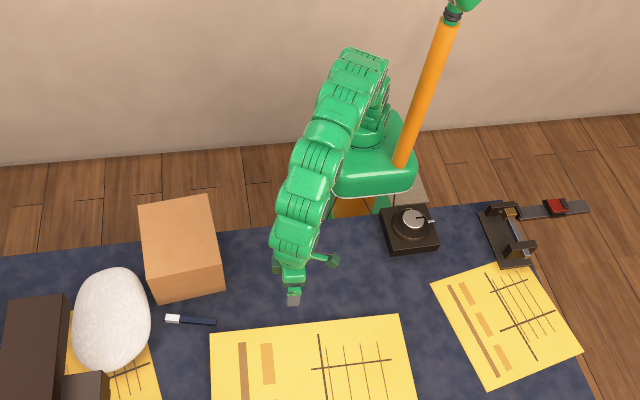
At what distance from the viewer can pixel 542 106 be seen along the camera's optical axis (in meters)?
2.943

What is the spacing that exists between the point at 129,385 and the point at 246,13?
147.1 cm

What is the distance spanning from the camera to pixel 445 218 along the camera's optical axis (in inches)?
67.55

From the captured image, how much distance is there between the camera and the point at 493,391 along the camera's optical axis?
1.401m

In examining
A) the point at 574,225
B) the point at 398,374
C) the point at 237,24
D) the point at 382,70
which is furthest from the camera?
the point at 574,225

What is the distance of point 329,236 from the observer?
5.355 ft

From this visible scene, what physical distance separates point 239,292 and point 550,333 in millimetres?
953

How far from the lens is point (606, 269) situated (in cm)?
250.9

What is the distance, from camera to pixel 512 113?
9.661ft

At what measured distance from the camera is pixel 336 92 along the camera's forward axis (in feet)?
3.270

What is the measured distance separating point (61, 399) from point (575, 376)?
1341 mm

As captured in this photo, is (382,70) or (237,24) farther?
(237,24)

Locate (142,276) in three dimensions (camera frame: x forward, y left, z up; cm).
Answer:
(149.4, 53.5, -23.0)

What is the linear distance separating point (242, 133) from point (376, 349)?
5.152ft

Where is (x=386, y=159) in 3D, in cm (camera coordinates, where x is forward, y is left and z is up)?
(164.6, -22.1, 13.4)

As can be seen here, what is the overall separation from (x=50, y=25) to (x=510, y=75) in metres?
2.197

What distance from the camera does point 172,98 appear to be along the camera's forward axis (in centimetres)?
235.1

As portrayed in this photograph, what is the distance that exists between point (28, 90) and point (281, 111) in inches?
45.03

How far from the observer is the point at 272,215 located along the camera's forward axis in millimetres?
2502

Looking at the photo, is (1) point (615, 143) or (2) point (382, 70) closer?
(2) point (382, 70)

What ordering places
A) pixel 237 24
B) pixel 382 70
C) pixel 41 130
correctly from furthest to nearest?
pixel 41 130, pixel 237 24, pixel 382 70

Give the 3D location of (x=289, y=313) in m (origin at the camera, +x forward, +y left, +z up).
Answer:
(1.472, 0.091, -0.337)

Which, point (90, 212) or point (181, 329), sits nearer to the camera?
point (181, 329)
